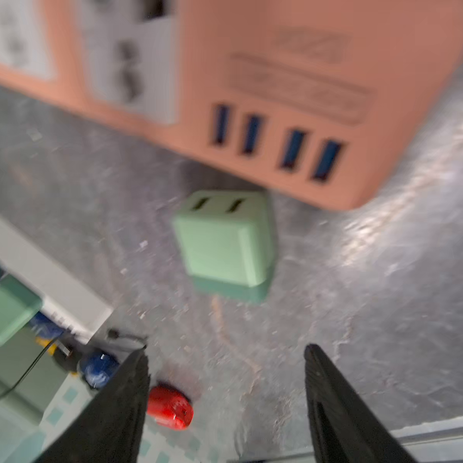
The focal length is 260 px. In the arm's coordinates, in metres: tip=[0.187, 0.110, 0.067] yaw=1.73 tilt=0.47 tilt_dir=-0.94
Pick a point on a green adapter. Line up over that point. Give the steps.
Green adapter: pixel (226, 244)
Where the gripper would land: (257, 294)
Error right in the picture ≈ -0.017 m
Error up in the picture ≈ 0.021 m
Picture right, in the arm's axes = (cos(yaw), sin(yaw)) = (cos(1.73), sin(1.73)) = (-0.159, 0.987)
Picture up, in the arm's axes = (-sin(yaw), cos(yaw)) = (-0.987, -0.159)
Move = error right * picture right + error up * picture up = -0.017 * (-0.159, 0.987) + 0.021 * (-0.987, -0.159) = (-0.018, -0.020) m
New position = tip + move = (0.187, 0.110) + (-0.018, -0.020) = (0.169, 0.090) m
Length of the move = sqrt((-0.018)^2 + (-0.020)^2) = 0.027 m
Already lined up (within 0.02 m)? 0.027 >= 0.02, so no
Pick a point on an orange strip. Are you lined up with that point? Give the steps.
Orange strip: pixel (260, 80)
Where the gripper would land: (257, 294)
Error right in the picture ≈ -0.005 m
Error up in the picture ≈ 0.085 m
Picture right, in the arm's axes = (cos(yaw), sin(yaw)) = (cos(1.73), sin(1.73)) = (-0.159, 0.987)
Picture up, in the arm's axes = (-sin(yaw), cos(yaw)) = (-0.987, -0.159)
Move = error right * picture right + error up * picture up = -0.005 * (-0.159, 0.987) + 0.085 * (-0.987, -0.159) = (-0.083, -0.018) m
New position = tip + move = (0.187, 0.110) + (-0.083, -0.018) = (0.104, 0.092) m
Length of the move = sqrt((-0.083)^2 + (-0.018)^2) = 0.085 m
Lined up (within 0.02 m)? 0.085 >= 0.02, so no
